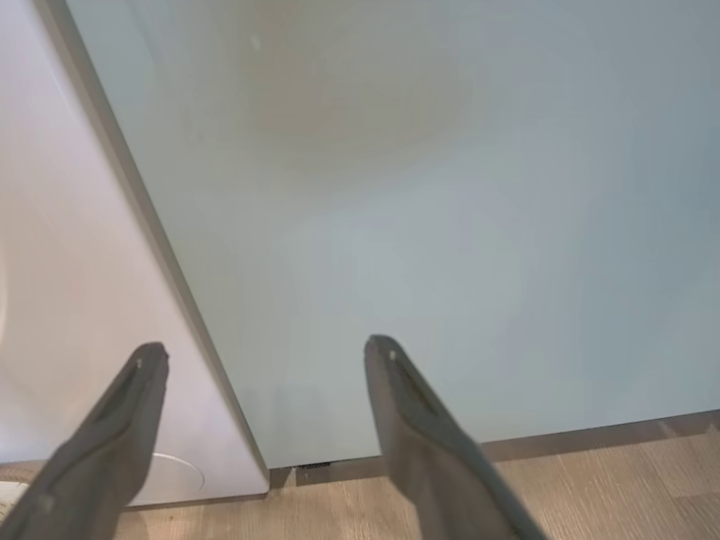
[request] Camera distance of pixel <18, 374>? [cm]
[reply] 31.0
[request] Is the camera more than 10 centimetres away from pixel <370, 97>?
[reply] Yep
[request] I'd like the distance from the camera to pixel <528, 335>. [cm]
[reply] 36.4
[request] For this image, determine the depth of pixel <324, 457>. [cm]
[reply] 43.6
[request] Tell me the distance from the viewpoint to pixel <561, 263>. [cm]
[reply] 32.2
[request] Could you estimate how far pixel <673, 105> is from the camera? [cm]
[reply] 26.3
[request] Can you measure pixel <324, 457> to pixel <673, 105>? [cm]
[reply] 35.7
